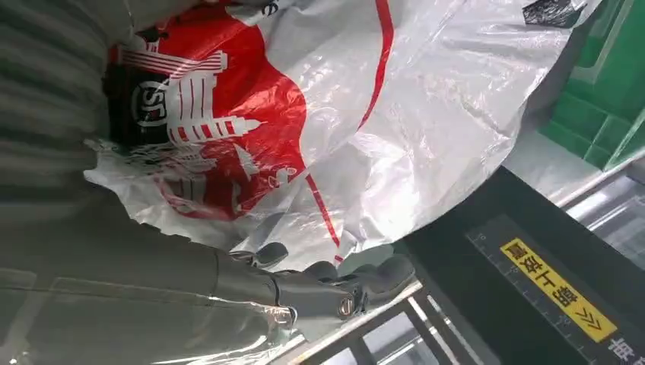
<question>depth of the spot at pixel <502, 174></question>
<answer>Judging by eye, the spot at pixel <502, 174> is 352 millimetres from the camera.</answer>
